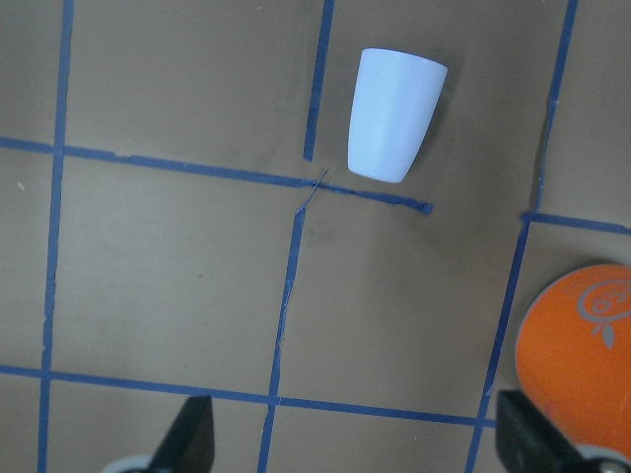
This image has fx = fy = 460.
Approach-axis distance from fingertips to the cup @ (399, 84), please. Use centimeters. Still 24.5 cm.
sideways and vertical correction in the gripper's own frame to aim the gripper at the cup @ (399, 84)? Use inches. The alignment correction needed for the cup @ (399, 84) in the tool frame is 2.2 in to the right and 6.4 in up.
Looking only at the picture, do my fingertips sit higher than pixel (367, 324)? No.
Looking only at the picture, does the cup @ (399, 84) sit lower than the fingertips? No.
